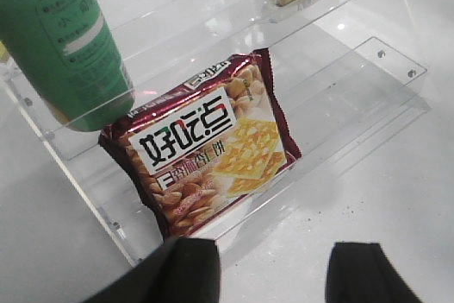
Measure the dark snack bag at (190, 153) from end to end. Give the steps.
True size ≈ 13.5 cm
Opposite edges: (136, 187), (277, 102)
Size in pixels = √((277 - 136)² + (187 - 102)²) = 165 px
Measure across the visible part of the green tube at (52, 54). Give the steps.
True size ≈ 6.2 cm
Opposite edges: (20, 69), (108, 31)
Size in pixels = √((108 - 20)² + (69 - 31)²) = 96 px
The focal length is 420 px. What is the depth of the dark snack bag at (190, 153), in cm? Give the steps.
Depth = focal length · true size / size in pixels = 420 · 13.5 / 165 = 34.4 cm
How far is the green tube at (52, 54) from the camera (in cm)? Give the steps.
Depth = focal length · true size / size in pixels = 420 · 6.2 / 96 = 27.1 cm
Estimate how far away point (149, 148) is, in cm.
30.4
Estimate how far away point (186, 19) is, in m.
0.579
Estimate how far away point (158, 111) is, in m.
0.304
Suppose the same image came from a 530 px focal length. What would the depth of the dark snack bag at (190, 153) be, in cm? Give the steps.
Depth = focal length · true size / size in pixels = 530 · 13.5 / 165 = 43.4 cm
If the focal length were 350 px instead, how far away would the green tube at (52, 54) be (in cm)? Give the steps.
Depth = focal length · true size / size in pixels = 350 · 6.2 / 96 = 22.6 cm
